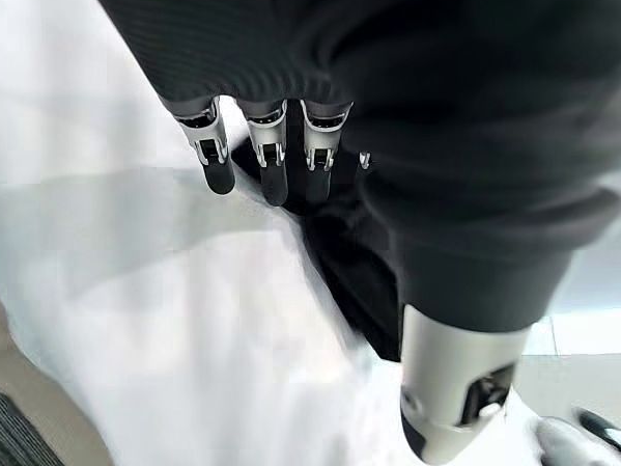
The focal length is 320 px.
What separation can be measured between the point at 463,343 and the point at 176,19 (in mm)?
89

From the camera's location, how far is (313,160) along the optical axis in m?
0.173

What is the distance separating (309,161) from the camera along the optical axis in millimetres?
175

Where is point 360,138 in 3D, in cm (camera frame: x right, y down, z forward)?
(1.0, -1.8, 6.5)

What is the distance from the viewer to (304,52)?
64mm

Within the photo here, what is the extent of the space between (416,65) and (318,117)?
95mm

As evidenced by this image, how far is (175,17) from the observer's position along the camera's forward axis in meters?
0.067

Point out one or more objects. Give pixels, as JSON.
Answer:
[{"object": "dark cloth", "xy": [358, 266]}]

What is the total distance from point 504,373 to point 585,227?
0.119 feet

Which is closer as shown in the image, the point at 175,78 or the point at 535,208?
the point at 535,208

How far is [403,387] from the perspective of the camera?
87 millimetres

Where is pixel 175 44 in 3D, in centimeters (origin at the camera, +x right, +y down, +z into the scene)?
(-2.9, -4.1, 7.4)

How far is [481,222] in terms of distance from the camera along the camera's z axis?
0.186 feet

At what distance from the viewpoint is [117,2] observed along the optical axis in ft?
0.223

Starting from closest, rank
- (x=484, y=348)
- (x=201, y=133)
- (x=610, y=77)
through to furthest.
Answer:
(x=610, y=77), (x=484, y=348), (x=201, y=133)

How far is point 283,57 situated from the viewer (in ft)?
0.230

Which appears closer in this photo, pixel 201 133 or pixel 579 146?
pixel 579 146

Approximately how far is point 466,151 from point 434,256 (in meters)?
0.021
